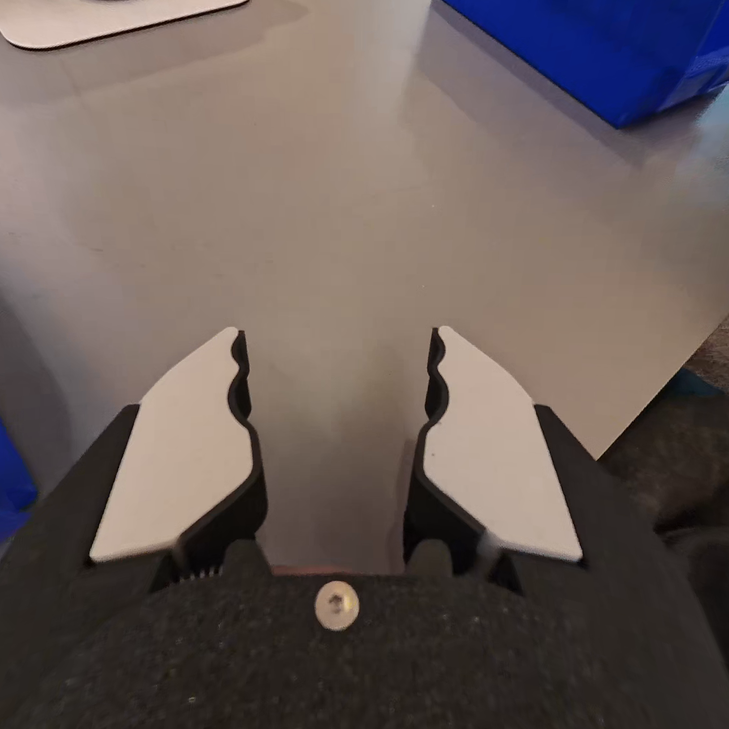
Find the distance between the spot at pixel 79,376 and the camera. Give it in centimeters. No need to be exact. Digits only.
17
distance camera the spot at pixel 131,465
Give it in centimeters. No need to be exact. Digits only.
7
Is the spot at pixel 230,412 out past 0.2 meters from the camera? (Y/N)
N
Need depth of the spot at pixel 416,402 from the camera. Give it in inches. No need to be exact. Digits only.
8
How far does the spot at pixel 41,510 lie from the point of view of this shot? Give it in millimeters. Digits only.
62
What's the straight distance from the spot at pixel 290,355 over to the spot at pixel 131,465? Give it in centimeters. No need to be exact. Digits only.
13
